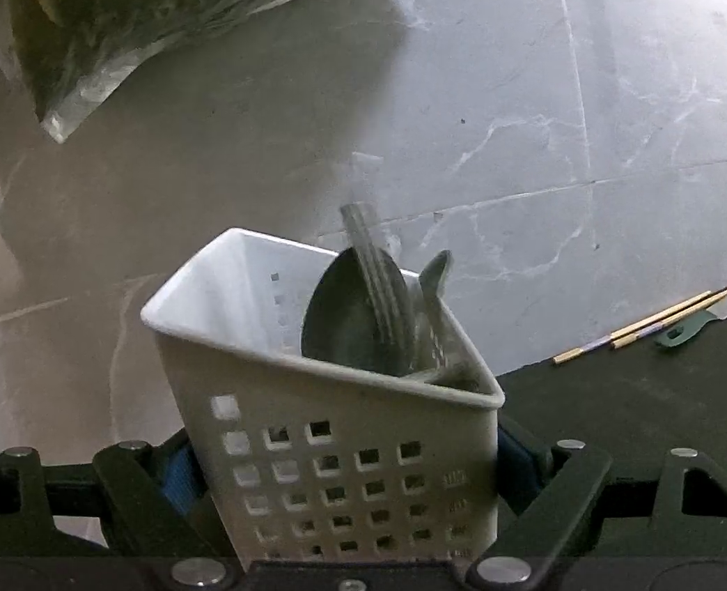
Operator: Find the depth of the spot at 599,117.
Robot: Looks like 37.9 cm.
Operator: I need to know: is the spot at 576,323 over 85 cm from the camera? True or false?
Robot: False
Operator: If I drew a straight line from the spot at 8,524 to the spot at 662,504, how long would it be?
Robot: I'd say 10.6 cm.
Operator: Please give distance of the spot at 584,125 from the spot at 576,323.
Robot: Approximately 16.5 cm.
